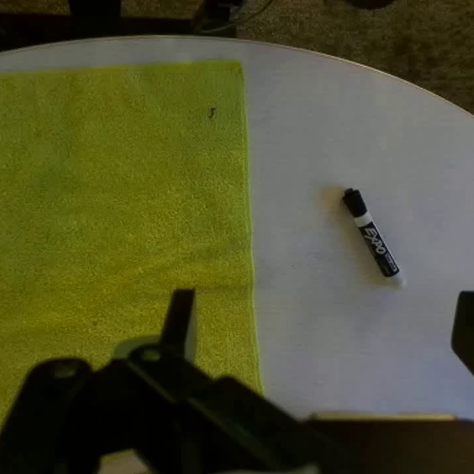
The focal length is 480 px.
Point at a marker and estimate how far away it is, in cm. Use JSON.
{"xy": [373, 236], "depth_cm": 49.6}
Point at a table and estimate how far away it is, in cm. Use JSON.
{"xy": [326, 119], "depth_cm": 47.0}
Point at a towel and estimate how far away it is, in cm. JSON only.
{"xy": [62, 197], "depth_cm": 42.4}
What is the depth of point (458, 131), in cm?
50.3
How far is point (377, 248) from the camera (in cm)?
49.9
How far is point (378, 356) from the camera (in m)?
0.534
